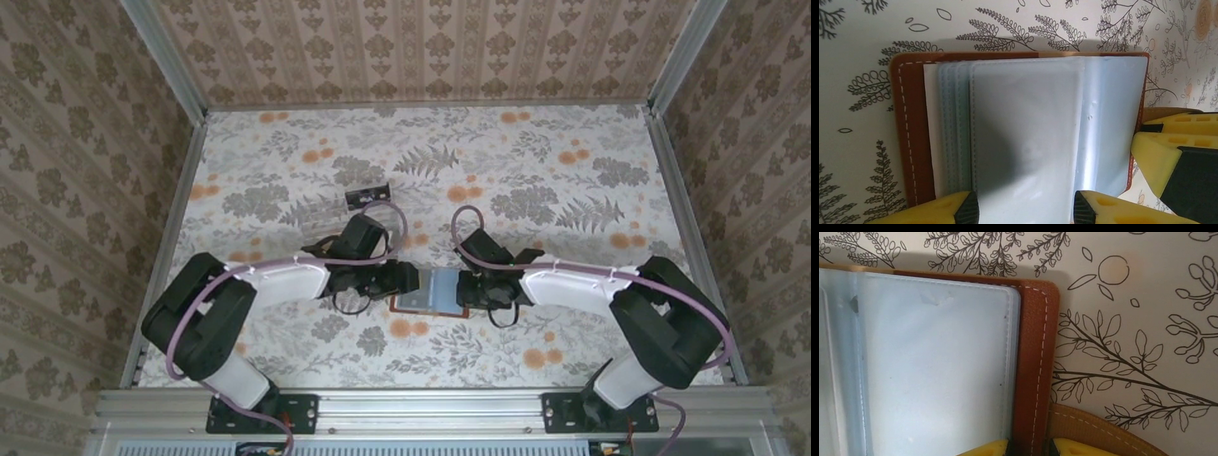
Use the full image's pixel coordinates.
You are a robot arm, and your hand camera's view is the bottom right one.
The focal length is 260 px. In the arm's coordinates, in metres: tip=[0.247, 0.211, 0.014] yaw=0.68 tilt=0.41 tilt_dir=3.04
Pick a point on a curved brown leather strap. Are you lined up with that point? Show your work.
Curved brown leather strap: pixel (1112, 439)
Where the gripper would land: (1031, 450)
Offset right in the picture ≈ 0.028 m
Offset up in the picture ≈ 0.007 m
Picture right, in the arm's axes = (cos(yaw), sin(yaw)) = (cos(0.68), sin(0.68)) = (0.778, 0.629)
Picture up, in the arm's axes = (-sin(yaw), cos(yaw)) = (-0.629, 0.778)
Move = offset right · picture right + offset up · picture up = 0.028 · (0.778, 0.629) + 0.007 · (-0.629, 0.778) = (0.017, 0.023) m
Goal = tip + move = (0.247, 0.211) + (0.017, 0.023) = (0.264, 0.234) m
Distance to move = √(0.017² + 0.023²) = 0.029 m
Lined up (within 0.02 m)? 0.029 ≥ 0.02, so no
